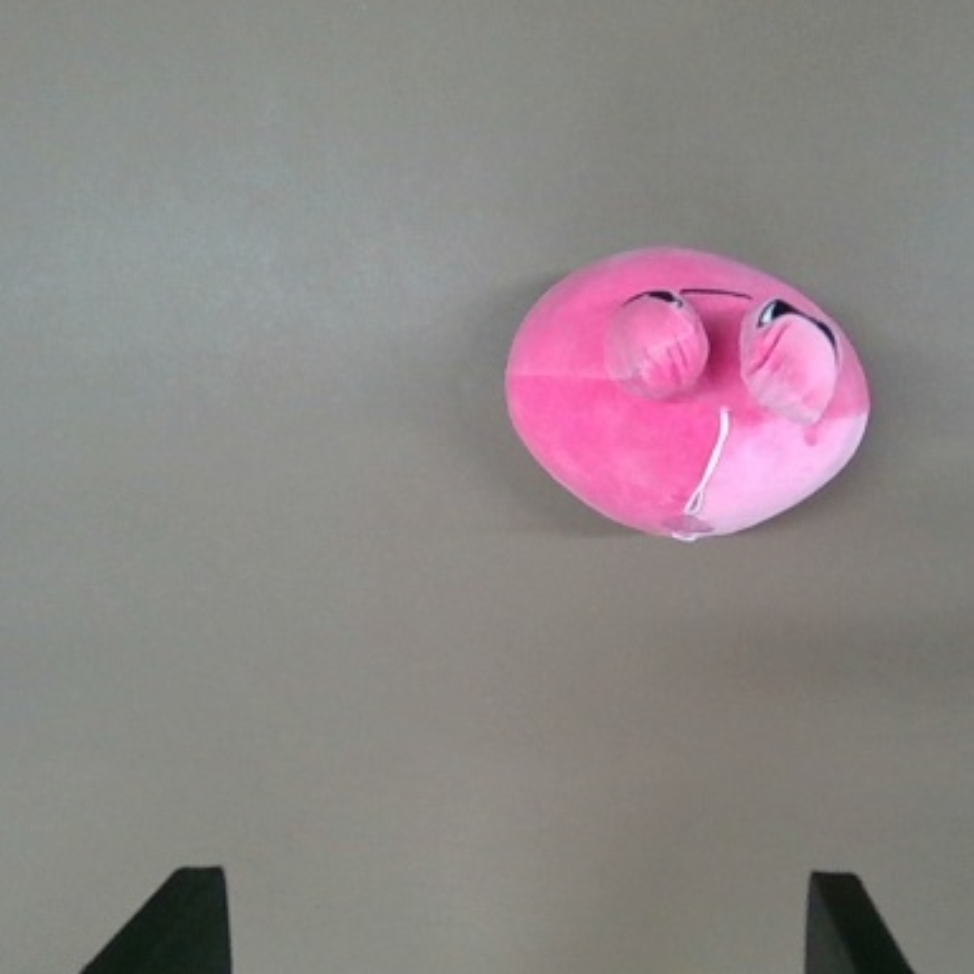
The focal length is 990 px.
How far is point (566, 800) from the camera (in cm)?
65.6
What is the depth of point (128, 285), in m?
0.60
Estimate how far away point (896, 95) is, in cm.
56.4
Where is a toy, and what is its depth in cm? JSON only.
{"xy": [681, 384], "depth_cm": 43.3}
